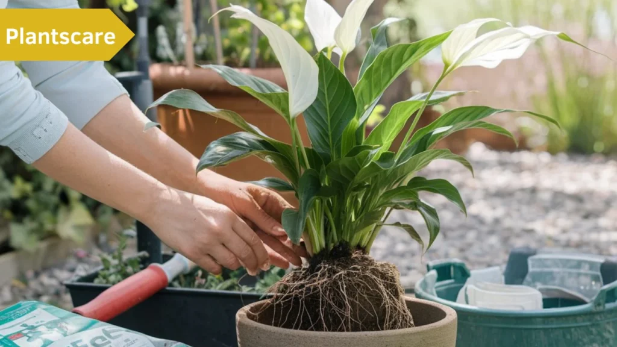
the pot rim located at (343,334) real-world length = 0.24 meters
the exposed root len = 0.17 meters
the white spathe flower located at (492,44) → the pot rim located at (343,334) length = 0.35 meters
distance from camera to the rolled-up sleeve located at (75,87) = 1.54 meters
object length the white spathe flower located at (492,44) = 0.18 meters
